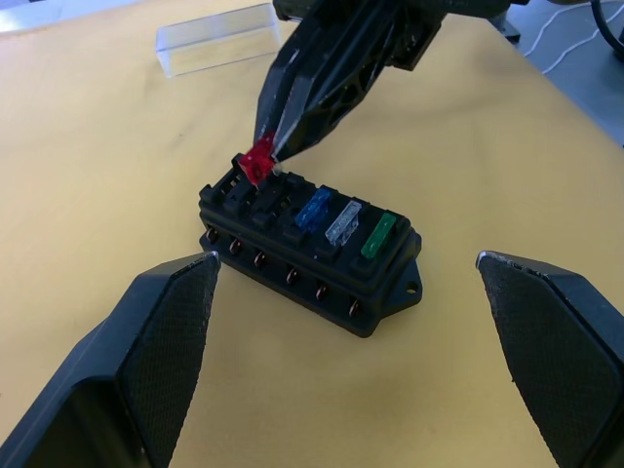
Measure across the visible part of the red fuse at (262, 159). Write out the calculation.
Actual size ≈ 1.1 cm
Edges: (252, 148), (272, 169)
Size in pixels = √((272 - 252)² + (169 - 148)²) = 29 px
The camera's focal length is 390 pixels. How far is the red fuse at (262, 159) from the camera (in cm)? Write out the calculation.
Distance from the camera = focal length · actual size / size in pixels = 390 · 1.1 / 29 = 14.8 cm
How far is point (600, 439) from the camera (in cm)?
6.0
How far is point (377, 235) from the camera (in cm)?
13.6
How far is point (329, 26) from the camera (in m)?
0.141
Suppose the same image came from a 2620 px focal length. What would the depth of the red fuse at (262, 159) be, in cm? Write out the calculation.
Distance from the camera = focal length · actual size / size in pixels = 2620 · 1.1 / 29 = 99.4 cm
